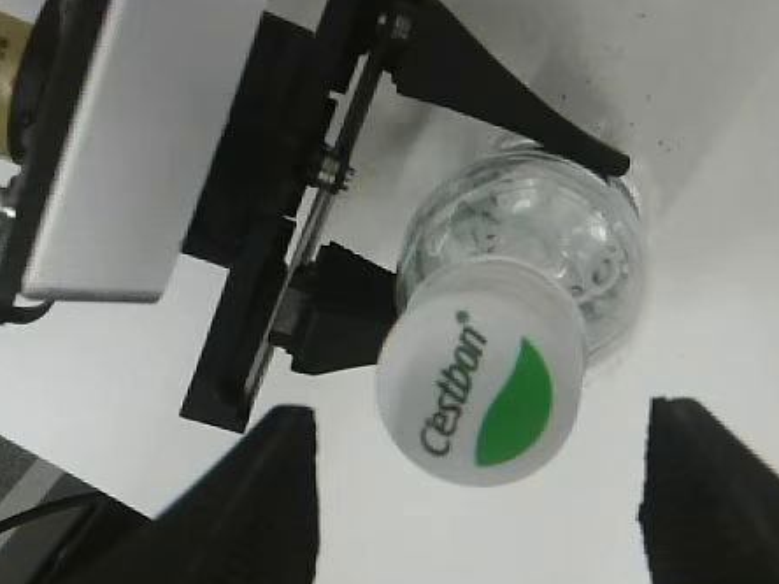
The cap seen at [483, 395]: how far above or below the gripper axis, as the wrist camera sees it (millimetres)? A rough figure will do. 5mm up
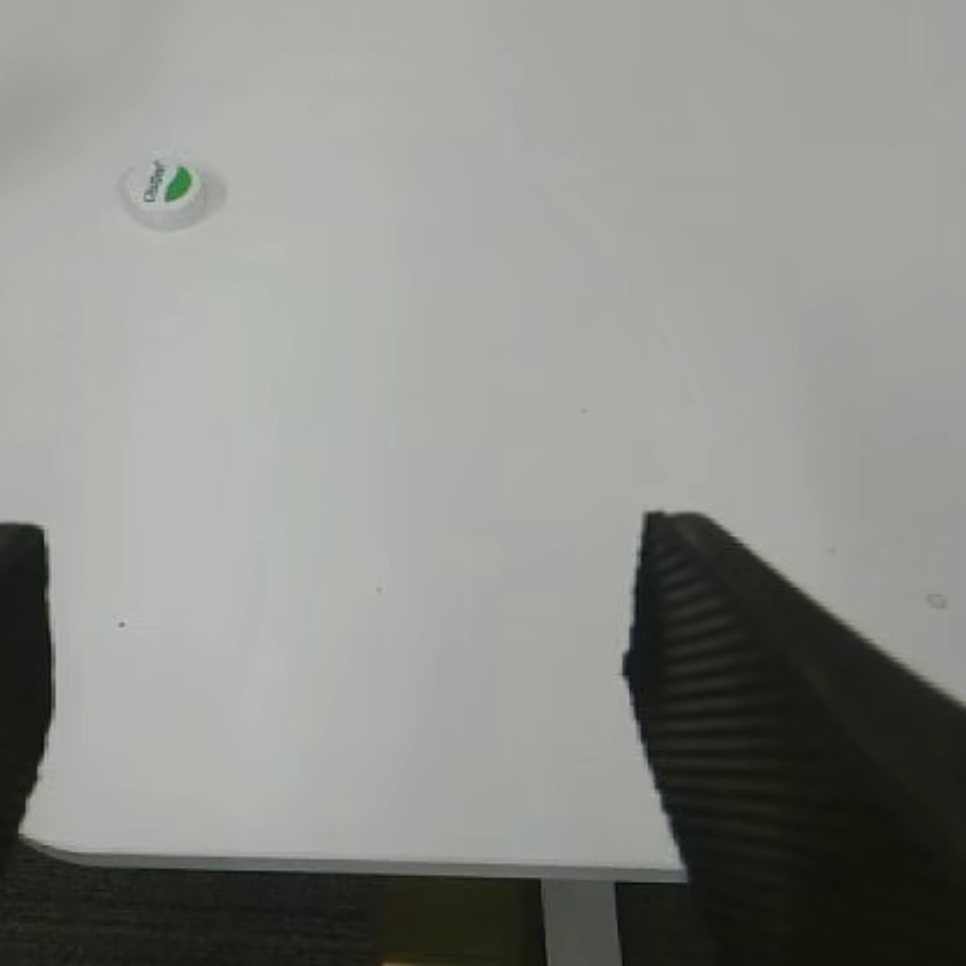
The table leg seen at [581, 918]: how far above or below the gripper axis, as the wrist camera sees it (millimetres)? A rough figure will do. 255mm down
